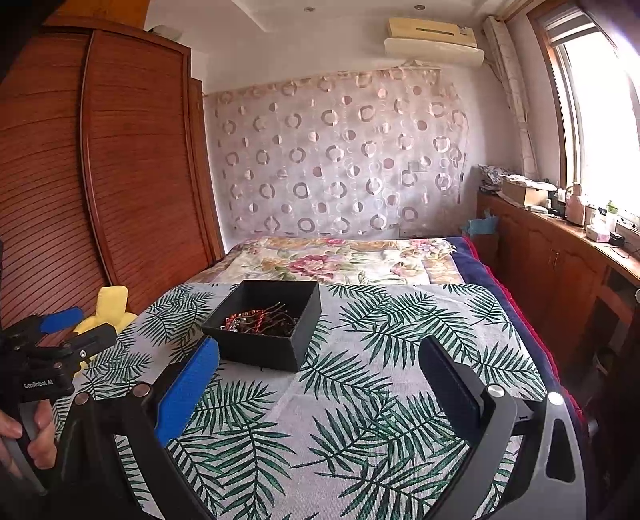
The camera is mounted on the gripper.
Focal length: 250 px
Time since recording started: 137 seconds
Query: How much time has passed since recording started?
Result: 137 seconds have passed since recording started.
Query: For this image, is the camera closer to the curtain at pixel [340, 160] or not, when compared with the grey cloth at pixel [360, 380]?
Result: no
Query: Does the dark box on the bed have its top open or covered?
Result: The top of the dark box is open.
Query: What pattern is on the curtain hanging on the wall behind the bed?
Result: It has a pattern of rings and circles.
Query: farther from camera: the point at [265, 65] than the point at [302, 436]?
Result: yes
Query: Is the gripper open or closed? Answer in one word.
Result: Open
